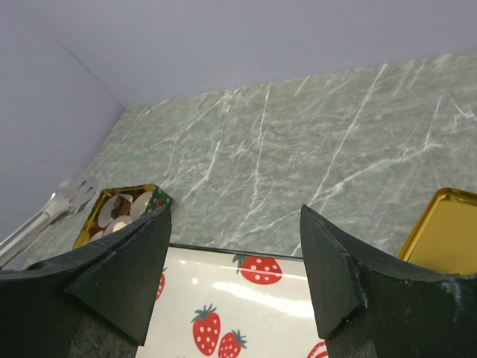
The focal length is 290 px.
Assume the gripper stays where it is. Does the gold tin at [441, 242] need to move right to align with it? Nope.
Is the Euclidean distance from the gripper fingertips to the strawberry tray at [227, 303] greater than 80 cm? Nope.
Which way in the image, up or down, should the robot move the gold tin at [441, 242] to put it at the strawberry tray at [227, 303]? Down.
